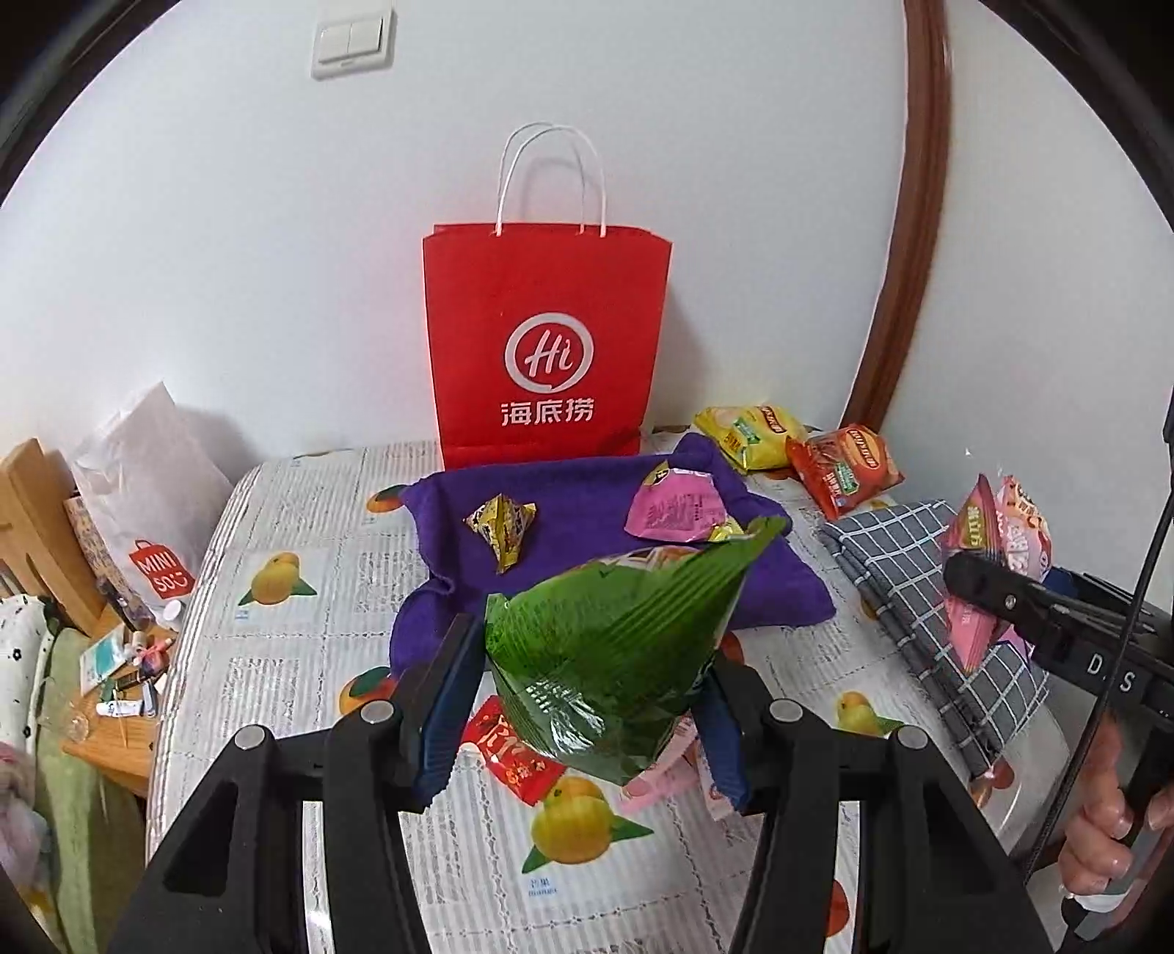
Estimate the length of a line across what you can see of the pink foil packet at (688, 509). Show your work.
True size ≈ 10.4 cm
Edges: (634, 496), (736, 521)
Size in pixels = √((736 − 634)² + (521 − 496)²) = 105 px
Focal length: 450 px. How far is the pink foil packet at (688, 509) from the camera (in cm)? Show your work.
Depth = focal length × true size ÷ size in pixels = 450 × 10.4 ÷ 105 = 44.6 cm
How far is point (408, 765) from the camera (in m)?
0.063
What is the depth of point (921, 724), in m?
0.284
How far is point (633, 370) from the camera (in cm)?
44.2
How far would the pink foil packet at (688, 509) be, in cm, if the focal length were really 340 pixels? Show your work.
Depth = focal length × true size ÷ size in pixels = 340 × 10.4 ÷ 105 = 33.7 cm
